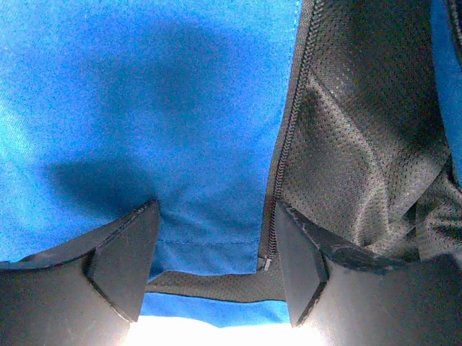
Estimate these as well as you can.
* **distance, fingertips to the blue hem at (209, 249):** 24 millimetres
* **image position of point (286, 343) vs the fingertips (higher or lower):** lower
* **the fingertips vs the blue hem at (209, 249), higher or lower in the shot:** higher
